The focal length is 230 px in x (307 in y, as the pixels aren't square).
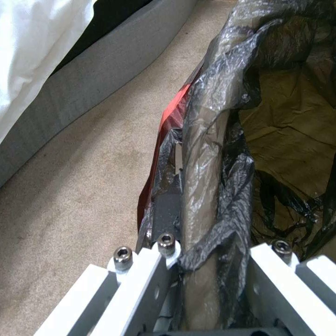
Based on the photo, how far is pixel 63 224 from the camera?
575mm

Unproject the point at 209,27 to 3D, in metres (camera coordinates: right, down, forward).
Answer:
(0.209, -0.526, 1.131)

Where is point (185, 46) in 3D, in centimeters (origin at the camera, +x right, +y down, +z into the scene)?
(8.0, -41.5, 104.0)

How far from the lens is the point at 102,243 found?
21.23 inches

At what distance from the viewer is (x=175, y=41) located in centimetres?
107.4

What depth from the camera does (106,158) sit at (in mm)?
691

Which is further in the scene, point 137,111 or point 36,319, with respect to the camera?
point 137,111

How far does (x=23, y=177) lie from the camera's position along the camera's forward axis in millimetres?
675

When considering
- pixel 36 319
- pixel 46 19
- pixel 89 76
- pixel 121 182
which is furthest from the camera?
pixel 89 76

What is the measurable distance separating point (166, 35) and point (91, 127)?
1.688 feet

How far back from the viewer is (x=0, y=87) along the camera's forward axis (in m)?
0.47

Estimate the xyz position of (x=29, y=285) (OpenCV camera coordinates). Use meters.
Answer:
(-0.301, 0.192, 0.493)

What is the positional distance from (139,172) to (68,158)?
235mm

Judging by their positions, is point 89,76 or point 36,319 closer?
point 36,319

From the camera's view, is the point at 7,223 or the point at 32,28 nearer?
the point at 32,28

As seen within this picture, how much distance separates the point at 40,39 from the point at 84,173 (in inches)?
10.86

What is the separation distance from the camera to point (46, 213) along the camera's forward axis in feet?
1.96

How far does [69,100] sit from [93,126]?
100 millimetres

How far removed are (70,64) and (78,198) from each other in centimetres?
33.3

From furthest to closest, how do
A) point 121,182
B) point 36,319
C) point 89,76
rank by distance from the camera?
1. point 89,76
2. point 121,182
3. point 36,319

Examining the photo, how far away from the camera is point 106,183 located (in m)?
0.64

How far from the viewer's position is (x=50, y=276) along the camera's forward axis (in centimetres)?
50.1

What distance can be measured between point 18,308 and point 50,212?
185mm
